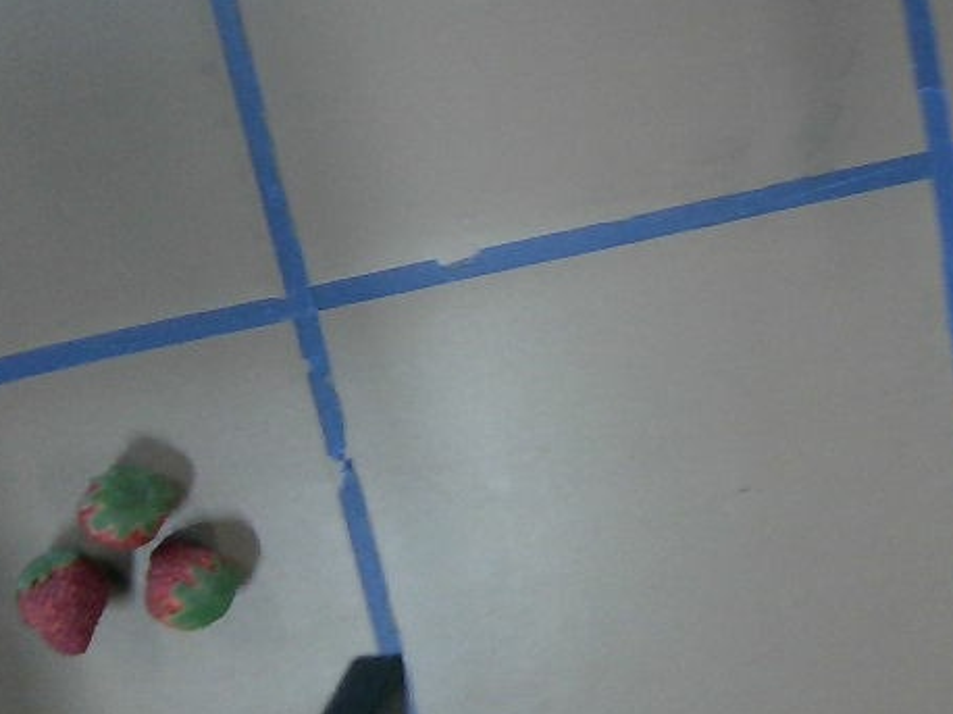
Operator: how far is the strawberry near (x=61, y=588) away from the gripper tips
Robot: roughly 0.301 metres
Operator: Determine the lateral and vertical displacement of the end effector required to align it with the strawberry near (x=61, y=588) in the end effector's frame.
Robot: left: 0.223 metres, down: 0.061 metres
